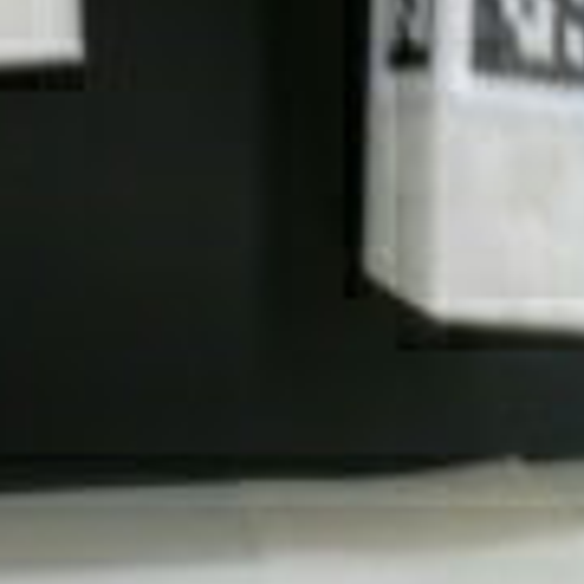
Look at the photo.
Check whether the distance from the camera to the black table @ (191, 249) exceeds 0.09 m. Yes.
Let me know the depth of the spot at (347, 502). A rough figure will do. Around 0.18 m.
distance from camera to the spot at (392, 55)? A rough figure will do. Around 0.17 m.
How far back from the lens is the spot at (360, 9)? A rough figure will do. Around 0.18 m.
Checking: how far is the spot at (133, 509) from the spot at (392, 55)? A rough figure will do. Around 0.06 m.
